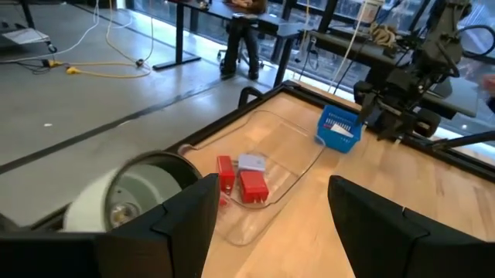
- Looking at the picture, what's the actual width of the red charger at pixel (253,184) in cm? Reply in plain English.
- From the image, the width of the red charger at pixel (253,184) is estimated at 4.7 centimetres.
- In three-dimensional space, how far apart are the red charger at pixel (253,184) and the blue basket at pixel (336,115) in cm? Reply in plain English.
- In the real scene, the red charger at pixel (253,184) and the blue basket at pixel (336,115) are separated by 42.6 centimetres, point to point.
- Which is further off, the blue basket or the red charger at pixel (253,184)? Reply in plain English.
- Between the blue basket and the red charger at pixel (253,184), the object deeper in the scene is the blue basket.
